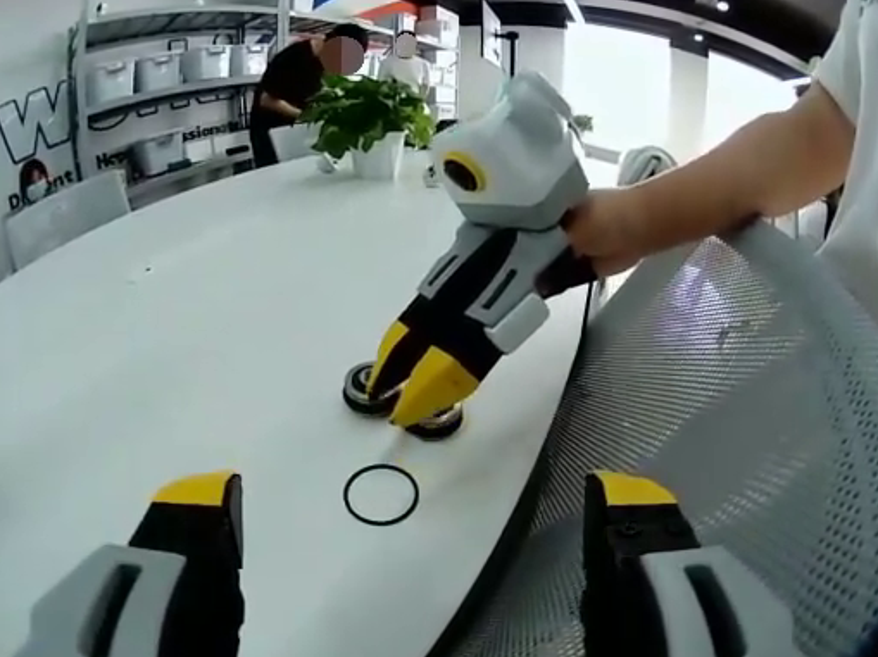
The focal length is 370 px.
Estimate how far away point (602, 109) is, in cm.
430.2
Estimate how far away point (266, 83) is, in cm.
133.4
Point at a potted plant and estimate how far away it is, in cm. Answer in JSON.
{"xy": [366, 116], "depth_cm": 80.0}
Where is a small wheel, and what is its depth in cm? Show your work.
Position in the image: (435, 428)
Edge pixels: (417, 436), (461, 416)
Apparent size = sqrt((461 - 417)^2 + (436 - 416)^2) = 48 px
True size ≈ 3.3 cm
Distance from the camera = focal length * true size / apparent size = 370 * 3.3 / 48 = 25.4 cm
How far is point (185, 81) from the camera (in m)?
1.550
